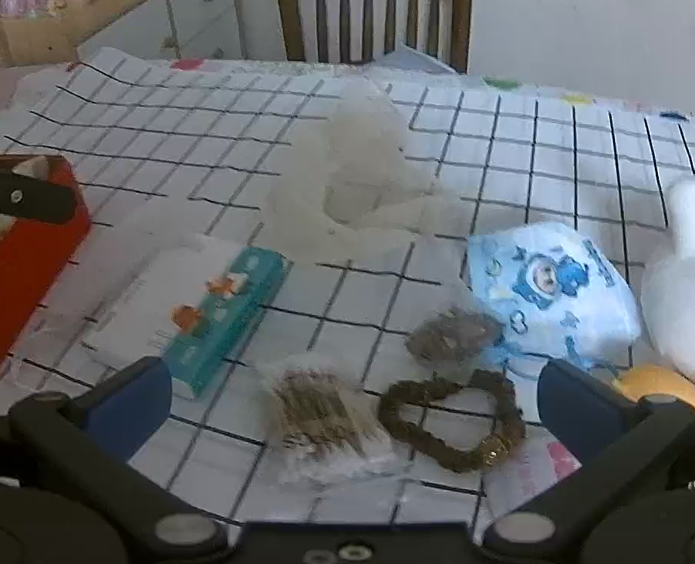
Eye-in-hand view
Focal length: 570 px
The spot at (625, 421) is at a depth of 3.6 inches.
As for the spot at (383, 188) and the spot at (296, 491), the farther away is the spot at (383, 188).
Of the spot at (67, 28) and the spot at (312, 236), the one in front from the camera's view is the spot at (312, 236).
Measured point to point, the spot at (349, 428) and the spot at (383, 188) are 9.1 inches apart.
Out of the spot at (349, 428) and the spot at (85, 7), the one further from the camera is the spot at (85, 7).
